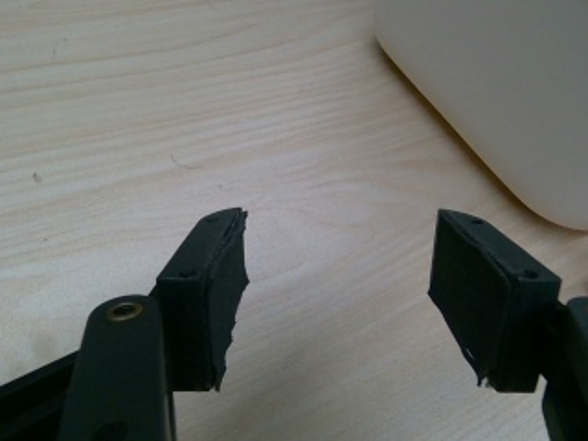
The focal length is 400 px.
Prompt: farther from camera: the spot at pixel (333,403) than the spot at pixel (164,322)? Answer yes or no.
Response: Yes

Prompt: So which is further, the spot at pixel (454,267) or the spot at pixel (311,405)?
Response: spot at pixel (311,405)

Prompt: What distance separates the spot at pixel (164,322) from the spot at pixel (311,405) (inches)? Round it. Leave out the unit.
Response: 3

